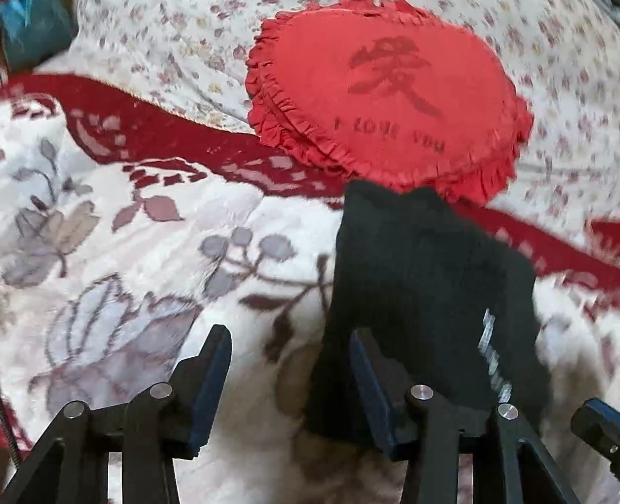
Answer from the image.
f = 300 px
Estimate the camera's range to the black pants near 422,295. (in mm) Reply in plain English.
In camera coordinates, the black pants near 422,295 has a depth of 168 mm.
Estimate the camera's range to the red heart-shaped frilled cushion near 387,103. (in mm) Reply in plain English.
In camera coordinates, the red heart-shaped frilled cushion near 387,103 has a depth of 318 mm.
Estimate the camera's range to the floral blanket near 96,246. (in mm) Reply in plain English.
In camera coordinates, the floral blanket near 96,246 has a depth of 224 mm.
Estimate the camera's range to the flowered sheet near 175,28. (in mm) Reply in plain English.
In camera coordinates, the flowered sheet near 175,28 has a depth of 416 mm.
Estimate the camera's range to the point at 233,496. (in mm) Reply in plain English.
In camera coordinates, the point at 233,496 has a depth of 133 mm.
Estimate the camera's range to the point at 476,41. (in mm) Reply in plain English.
In camera coordinates, the point at 476,41 has a depth of 330 mm.
